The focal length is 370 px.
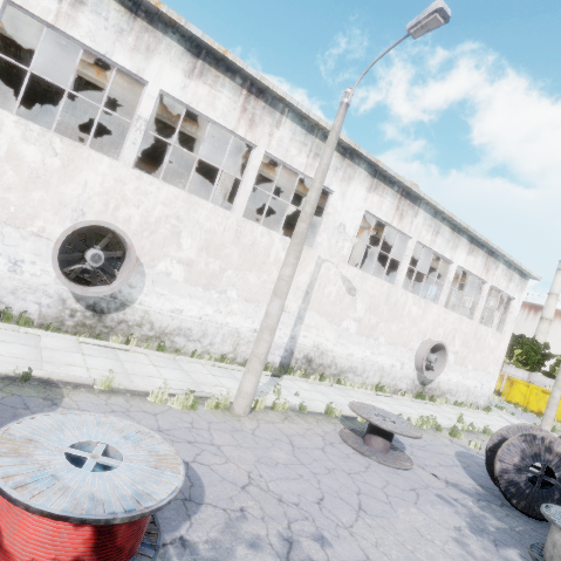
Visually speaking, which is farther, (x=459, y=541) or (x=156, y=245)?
(x=156, y=245)

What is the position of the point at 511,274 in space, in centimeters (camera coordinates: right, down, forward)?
(1529, -44, 2536)

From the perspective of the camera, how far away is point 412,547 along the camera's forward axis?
6.36 metres

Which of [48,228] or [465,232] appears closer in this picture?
[48,228]

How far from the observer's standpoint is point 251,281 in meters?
14.4

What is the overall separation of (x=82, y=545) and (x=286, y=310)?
12.3 m

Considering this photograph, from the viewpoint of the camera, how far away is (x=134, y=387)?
28.6 ft

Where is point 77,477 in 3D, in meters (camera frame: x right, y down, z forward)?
(-2.05, 1.98, 3.76)

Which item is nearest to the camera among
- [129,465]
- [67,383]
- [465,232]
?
[129,465]

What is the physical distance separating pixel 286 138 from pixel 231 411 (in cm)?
998

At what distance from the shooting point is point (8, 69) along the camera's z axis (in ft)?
66.1

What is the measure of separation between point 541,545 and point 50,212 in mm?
14248

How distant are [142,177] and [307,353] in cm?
982

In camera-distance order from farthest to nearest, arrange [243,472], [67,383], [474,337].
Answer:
1. [474,337]
2. [67,383]
3. [243,472]

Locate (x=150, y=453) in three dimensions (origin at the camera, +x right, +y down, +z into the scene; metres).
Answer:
(-1.62, 2.14, 4.64)

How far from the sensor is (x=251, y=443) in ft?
26.7

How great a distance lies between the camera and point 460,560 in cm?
650

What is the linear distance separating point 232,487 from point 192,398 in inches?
113

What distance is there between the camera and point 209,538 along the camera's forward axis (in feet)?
16.0

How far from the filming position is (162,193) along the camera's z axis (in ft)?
39.3

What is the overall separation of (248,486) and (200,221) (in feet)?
28.8

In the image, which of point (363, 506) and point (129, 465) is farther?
point (363, 506)

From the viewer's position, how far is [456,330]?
898 inches
